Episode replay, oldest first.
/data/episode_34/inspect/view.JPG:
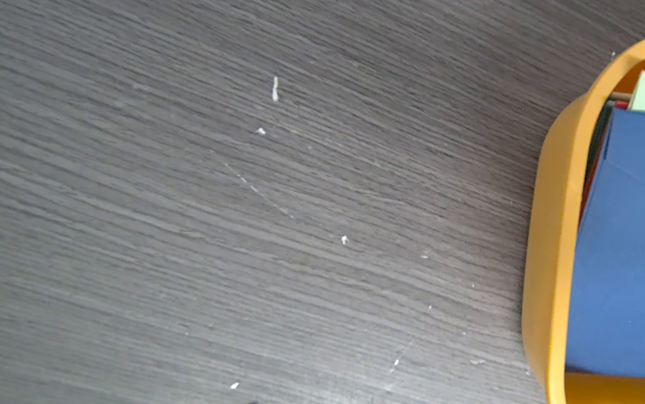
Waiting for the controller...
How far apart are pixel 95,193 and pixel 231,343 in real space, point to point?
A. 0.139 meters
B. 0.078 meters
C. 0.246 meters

B

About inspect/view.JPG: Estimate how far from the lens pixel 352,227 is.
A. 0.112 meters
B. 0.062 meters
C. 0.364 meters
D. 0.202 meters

D

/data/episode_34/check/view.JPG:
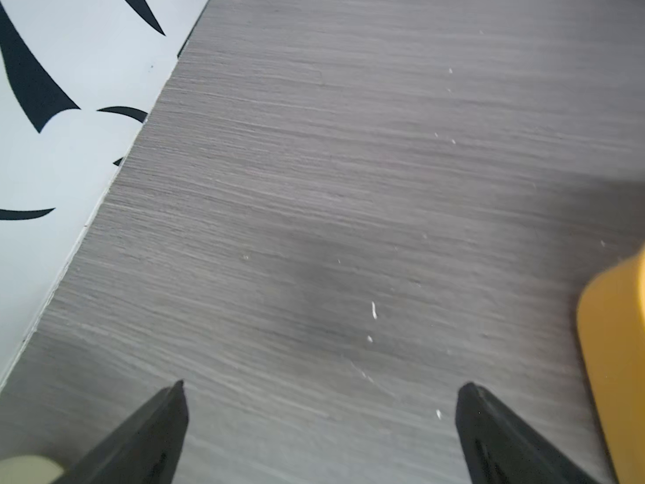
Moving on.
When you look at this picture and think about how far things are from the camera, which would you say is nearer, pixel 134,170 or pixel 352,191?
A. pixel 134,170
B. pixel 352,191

B

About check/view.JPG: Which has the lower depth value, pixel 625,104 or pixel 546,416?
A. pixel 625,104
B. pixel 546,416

B

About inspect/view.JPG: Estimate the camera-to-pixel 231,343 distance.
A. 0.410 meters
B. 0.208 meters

B

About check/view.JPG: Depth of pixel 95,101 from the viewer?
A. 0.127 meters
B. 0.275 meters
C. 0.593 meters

B

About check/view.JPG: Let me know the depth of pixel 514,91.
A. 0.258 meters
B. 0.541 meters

A

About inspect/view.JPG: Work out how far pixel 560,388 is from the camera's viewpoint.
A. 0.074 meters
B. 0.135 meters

B

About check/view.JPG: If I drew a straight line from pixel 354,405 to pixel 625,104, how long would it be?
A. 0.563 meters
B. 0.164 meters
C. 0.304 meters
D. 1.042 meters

C

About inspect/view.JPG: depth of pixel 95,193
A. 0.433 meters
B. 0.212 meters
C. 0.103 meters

B

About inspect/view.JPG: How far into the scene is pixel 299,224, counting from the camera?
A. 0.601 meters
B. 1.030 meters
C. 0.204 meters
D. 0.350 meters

C

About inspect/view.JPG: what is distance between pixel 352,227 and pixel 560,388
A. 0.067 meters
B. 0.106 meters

B

